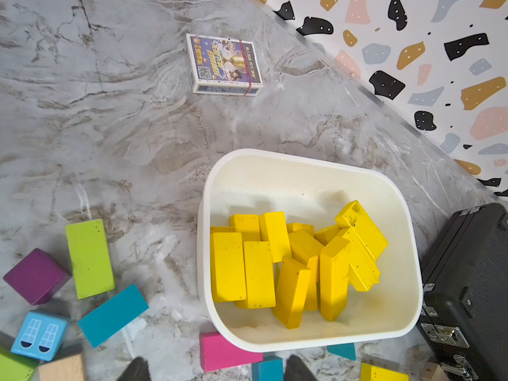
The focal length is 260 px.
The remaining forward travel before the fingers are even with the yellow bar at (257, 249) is 14.9 centimetres.
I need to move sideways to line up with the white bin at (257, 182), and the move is 4.2 centimetres to the right.
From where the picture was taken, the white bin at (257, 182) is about 28.2 centimetres away.
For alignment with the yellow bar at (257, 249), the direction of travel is right.
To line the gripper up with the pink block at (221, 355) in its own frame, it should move 0.3 centimetres to the right and 12.1 centimetres down.
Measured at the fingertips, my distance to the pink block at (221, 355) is 15.7 centimetres.
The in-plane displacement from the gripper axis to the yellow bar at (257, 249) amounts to 3.7 centimetres to the right and 4.5 centimetres down.
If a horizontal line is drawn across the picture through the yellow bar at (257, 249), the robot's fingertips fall below it.
